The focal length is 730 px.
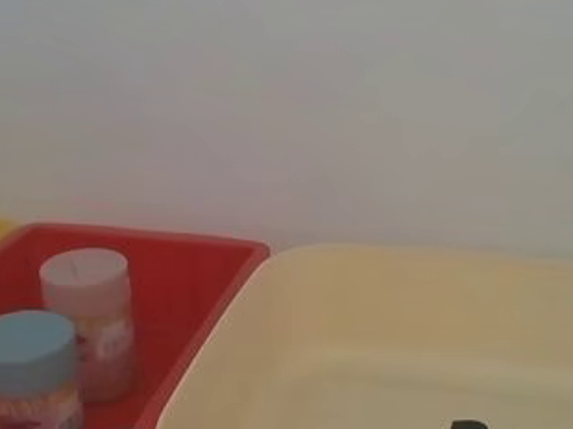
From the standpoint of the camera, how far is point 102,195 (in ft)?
1.76

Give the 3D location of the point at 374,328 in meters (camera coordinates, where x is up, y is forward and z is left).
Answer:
(-0.072, 0.459, -0.055)

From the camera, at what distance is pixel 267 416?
1.324 ft

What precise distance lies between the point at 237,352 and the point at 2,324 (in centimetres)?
11.9

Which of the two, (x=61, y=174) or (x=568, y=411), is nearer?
(x=568, y=411)

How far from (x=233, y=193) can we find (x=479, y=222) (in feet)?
0.54

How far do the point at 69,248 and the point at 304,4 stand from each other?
226 mm

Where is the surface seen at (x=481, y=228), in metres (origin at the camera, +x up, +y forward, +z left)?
(-0.010, 0.473, -0.124)

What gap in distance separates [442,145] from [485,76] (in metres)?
0.05

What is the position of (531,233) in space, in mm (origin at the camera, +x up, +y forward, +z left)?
(-13, 465, -154)

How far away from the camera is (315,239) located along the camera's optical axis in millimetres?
509

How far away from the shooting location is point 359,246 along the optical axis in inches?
17.55

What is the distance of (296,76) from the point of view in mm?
461

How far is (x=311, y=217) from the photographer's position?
502mm

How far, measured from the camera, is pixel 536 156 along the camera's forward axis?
1.456 ft

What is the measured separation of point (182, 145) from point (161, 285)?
0.10 m

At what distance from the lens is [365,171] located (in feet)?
1.56

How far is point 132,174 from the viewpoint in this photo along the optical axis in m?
0.52

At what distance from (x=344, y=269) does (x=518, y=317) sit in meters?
0.11

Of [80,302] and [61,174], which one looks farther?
[61,174]

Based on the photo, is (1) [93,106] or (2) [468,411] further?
(1) [93,106]
